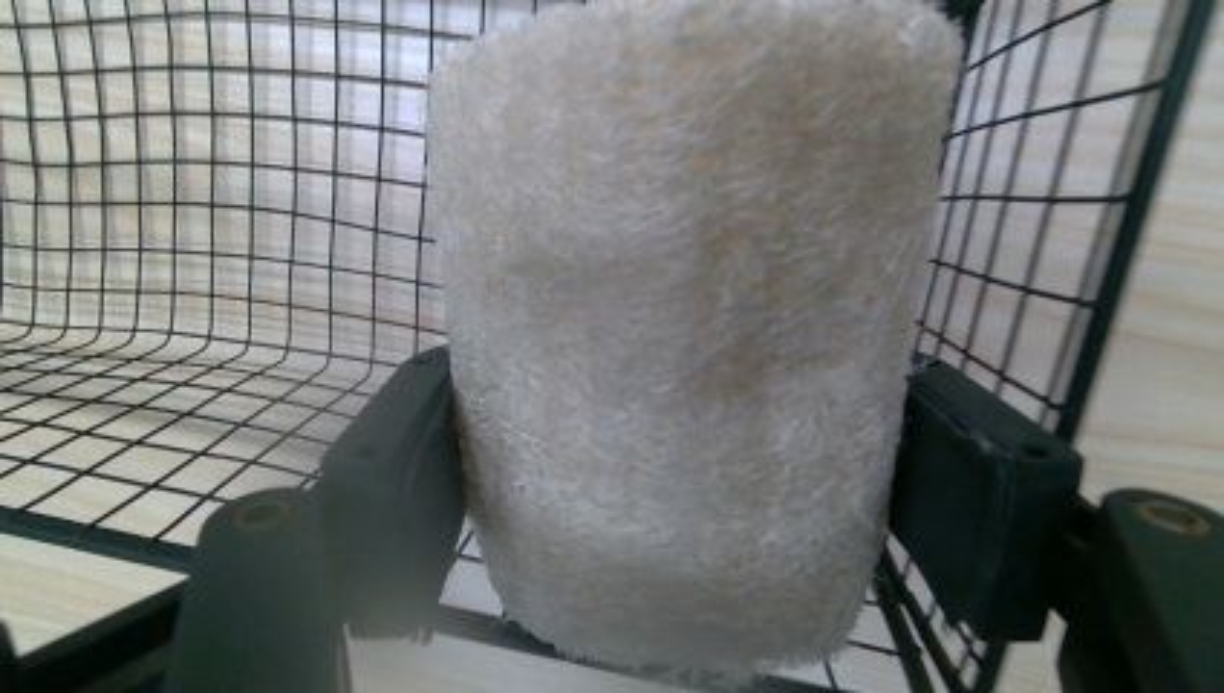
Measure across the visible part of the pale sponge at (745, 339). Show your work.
Actual span ≈ 5.2 cm
Opposite edges: (451, 339), (910, 339)
Span in the image = 910 - 451 = 459 px
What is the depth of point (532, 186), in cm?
6.1
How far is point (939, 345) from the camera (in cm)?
15.3
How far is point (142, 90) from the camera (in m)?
0.179
